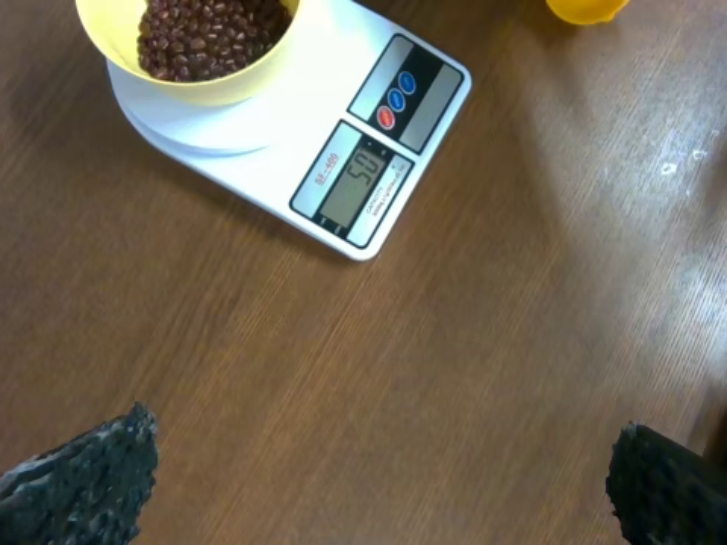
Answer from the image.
The fingertips would draw even with the scale at (318, 149) after a forward move of 24.3 cm.
Horizontally, the bowl at (109, 29) is offset from the gripper to the left.
Aligning the TCP with the scale at (318, 149) requires a shift to the left.
Going by the hand-eye camera, the hand must shift toward the bowl at (109, 29) up.
